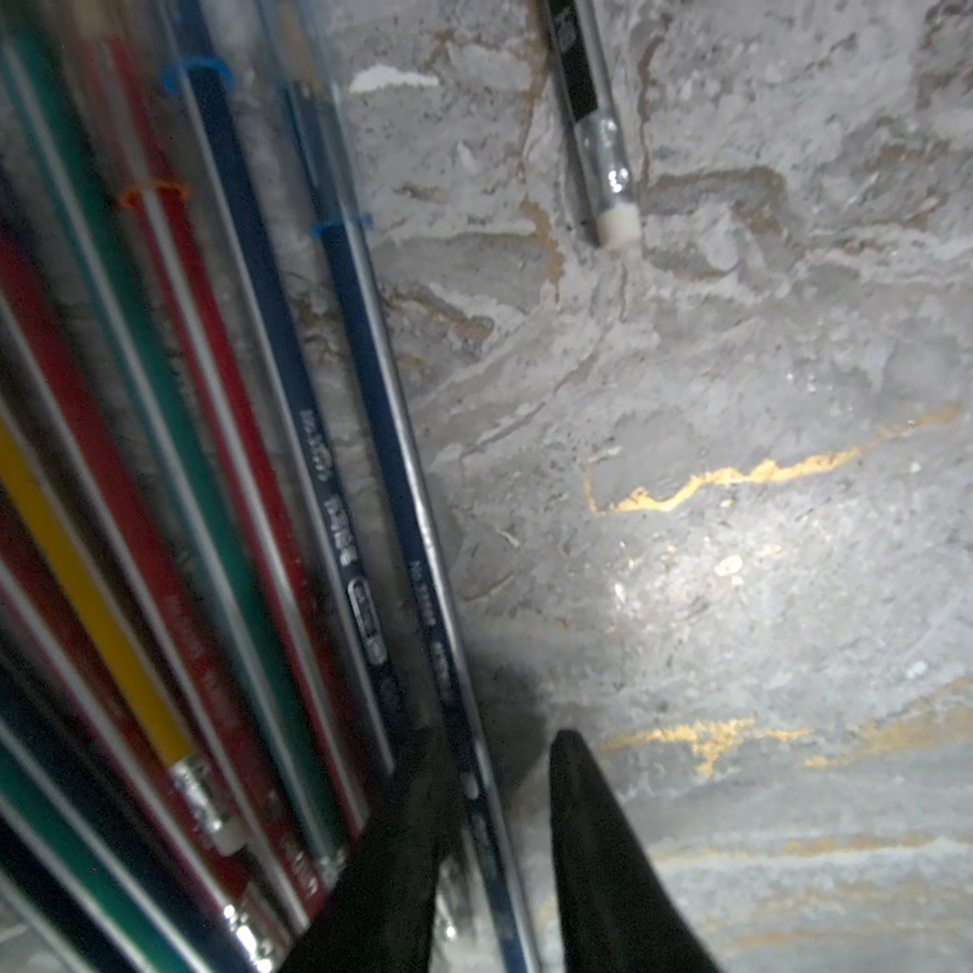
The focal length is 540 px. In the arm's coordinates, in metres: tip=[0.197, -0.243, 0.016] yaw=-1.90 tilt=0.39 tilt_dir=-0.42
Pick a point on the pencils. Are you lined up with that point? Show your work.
Pencils: at (87, 471)
Where the gripper would land: (498, 747)
Offset right in the image ≈ -0.069 m
Offset up in the image ≈ 0.049 m
Image right, in the arm's axes = (cos(yaw), sin(yaw)) = (cos(-1.90), sin(-1.90)) = (-0.323, -0.946)
Image up, in the arm's axes = (-sin(yaw), cos(yaw)) = (0.946, -0.323)
Move = offset right · image right + offset up · image up = -0.069 · (-0.323, -0.946) + 0.049 · (0.946, -0.323) = (0.069, 0.049) m
Target = tip + move = (0.197, -0.243) + (0.069, 0.049) = (0.266, -0.194) m
Distance to move = √(0.069² + 0.049²) = 0.085 m
Lined up (within 0.02 m)? 0.085 ≥ 0.02, so no
